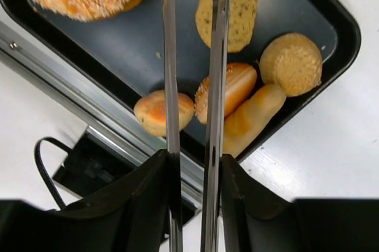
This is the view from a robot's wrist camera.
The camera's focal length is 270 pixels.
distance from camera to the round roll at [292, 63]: 11 in
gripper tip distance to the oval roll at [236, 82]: 6 in
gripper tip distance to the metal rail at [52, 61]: 11 in
